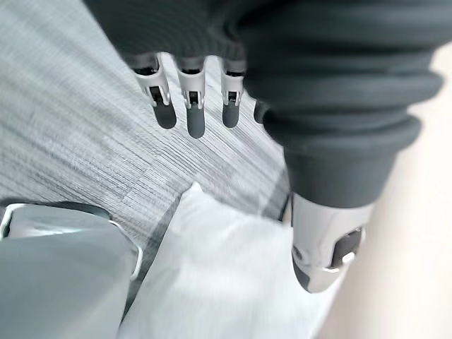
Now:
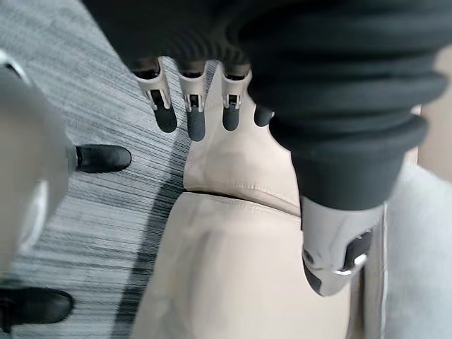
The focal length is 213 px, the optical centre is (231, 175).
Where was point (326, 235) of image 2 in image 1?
on the gripper
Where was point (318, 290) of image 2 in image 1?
on the gripper
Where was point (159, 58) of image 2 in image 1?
on the gripper
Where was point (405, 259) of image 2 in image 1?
out of view
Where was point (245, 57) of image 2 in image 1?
on the gripper
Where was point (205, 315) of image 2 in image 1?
out of view
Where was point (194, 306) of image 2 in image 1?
out of view
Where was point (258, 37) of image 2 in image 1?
on the gripper
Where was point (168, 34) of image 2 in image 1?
on the gripper
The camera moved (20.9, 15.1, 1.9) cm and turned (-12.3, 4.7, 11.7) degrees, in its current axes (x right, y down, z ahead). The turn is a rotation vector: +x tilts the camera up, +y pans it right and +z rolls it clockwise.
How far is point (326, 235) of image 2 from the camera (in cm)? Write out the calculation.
Match in image 1: it moves with the camera, so can't triangulate
Estimated depth ≈ 6.7 cm
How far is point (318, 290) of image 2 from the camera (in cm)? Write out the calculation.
Match in image 1: it moves with the camera, so can't triangulate
Estimated depth ≈ 8.7 cm
